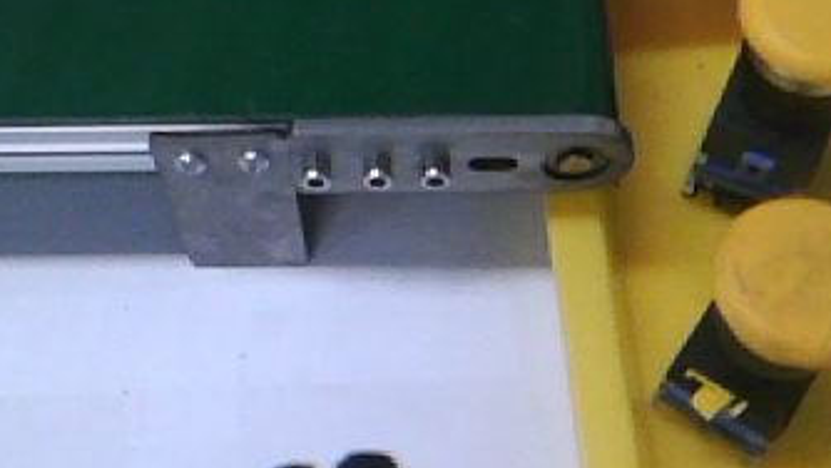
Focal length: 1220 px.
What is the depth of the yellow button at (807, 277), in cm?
26.7
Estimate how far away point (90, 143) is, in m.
0.296
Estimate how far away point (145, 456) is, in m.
0.327
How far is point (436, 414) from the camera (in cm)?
32.9
